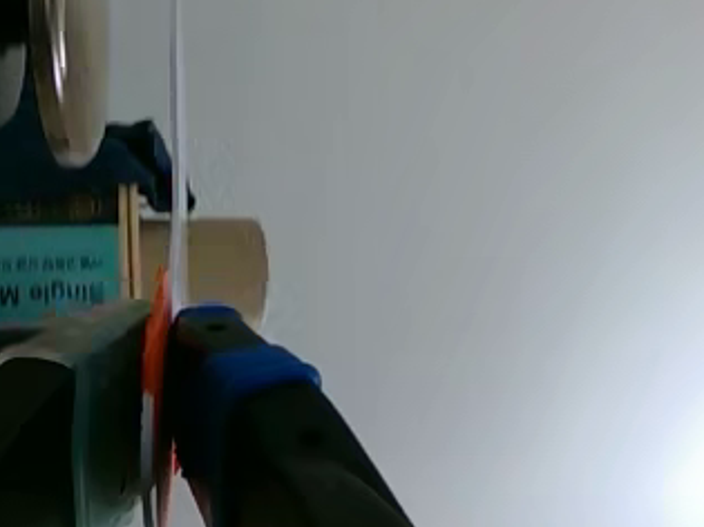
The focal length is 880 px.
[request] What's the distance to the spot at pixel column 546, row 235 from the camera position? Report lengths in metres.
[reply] Along the camera's viewing axis, the spot at pixel column 546, row 235 is 1.215 m out.
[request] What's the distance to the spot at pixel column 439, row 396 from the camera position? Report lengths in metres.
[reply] Along the camera's viewing axis, the spot at pixel column 439, row 396 is 1.421 m out.
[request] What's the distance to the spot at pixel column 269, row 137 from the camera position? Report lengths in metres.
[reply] Along the camera's viewing axis, the spot at pixel column 269, row 137 is 1.072 m out.
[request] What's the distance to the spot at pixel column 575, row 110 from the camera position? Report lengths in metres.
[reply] Along the camera's viewing axis, the spot at pixel column 575, row 110 is 1.095 m out.
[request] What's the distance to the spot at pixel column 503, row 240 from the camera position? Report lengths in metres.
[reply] Along the camera's viewing axis, the spot at pixel column 503, row 240 is 1.214 m out.
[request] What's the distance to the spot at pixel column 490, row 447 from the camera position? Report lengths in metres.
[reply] Along the camera's viewing axis, the spot at pixel column 490, row 447 is 1.525 m out.
